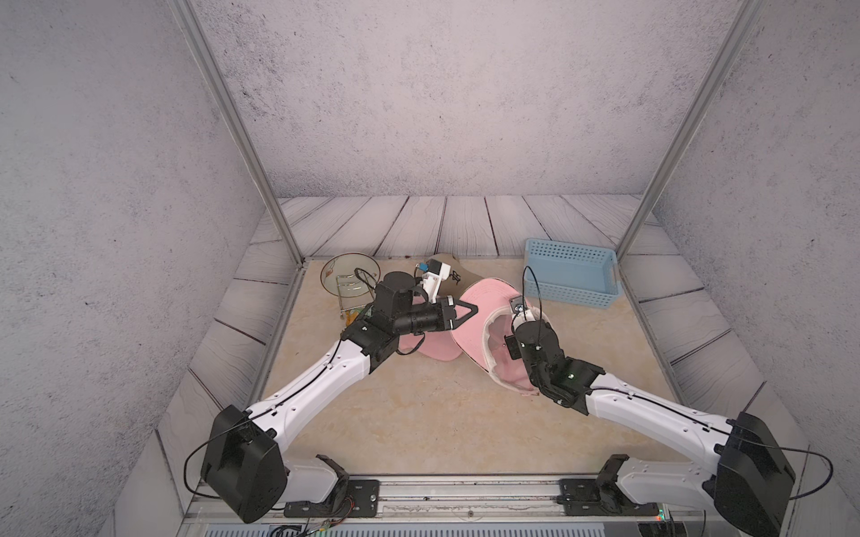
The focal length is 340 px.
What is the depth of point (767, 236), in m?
0.701
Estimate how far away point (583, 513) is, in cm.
72.3
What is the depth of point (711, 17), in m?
0.737
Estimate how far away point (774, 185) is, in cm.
68.4
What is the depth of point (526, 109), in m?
0.881
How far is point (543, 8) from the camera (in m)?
0.727
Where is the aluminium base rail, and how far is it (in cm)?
(361, 505), 73.2 cm
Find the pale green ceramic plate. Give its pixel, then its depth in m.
(338, 276), 1.006 m
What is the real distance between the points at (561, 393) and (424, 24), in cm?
81.4
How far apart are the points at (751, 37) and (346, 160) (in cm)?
99.7
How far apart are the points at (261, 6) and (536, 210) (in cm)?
88.1
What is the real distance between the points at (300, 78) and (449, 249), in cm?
68.1
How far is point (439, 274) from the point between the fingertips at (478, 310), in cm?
11.6
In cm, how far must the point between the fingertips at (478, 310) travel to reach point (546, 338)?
17.0
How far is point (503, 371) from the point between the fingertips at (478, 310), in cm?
17.7
